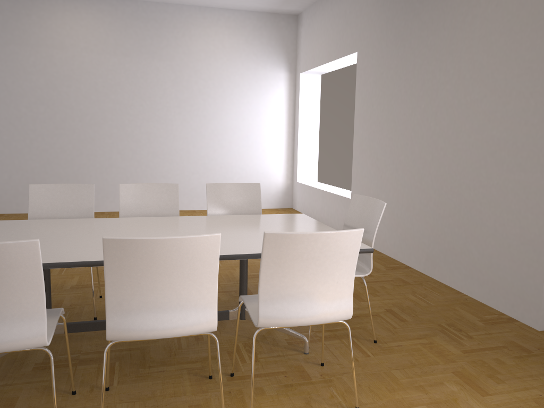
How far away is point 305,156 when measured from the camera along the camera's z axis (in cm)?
858

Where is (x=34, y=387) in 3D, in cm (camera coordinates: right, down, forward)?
(-124, 101, 247)

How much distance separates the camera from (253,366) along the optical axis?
2.20m

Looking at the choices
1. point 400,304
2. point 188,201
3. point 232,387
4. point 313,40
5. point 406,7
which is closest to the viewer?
point 232,387

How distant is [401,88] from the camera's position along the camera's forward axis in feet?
16.8

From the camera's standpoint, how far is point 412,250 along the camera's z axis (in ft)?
16.2

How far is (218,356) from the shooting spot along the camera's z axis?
2162 millimetres

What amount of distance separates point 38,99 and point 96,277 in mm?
4419

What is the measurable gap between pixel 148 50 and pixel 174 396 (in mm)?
6622

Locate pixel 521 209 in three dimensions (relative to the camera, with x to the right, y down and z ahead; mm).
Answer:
(1860, 111, 3505)

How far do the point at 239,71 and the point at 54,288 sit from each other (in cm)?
535

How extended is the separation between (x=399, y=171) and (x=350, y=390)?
3.11 m

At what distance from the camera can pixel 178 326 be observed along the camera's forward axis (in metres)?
2.03

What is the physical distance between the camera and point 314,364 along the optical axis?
2.79 metres

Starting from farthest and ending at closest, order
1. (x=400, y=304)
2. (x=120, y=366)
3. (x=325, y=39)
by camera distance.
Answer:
(x=325, y=39), (x=400, y=304), (x=120, y=366)

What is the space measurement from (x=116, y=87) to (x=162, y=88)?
75 centimetres

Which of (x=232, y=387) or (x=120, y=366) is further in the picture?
(x=120, y=366)

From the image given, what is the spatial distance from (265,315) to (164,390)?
2.56ft

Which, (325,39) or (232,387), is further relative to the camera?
(325,39)

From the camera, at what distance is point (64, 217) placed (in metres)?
3.68

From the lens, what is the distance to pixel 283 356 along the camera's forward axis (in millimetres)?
2881

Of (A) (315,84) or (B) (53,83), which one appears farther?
(A) (315,84)

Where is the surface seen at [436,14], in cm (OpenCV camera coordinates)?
(157, -171, 448)
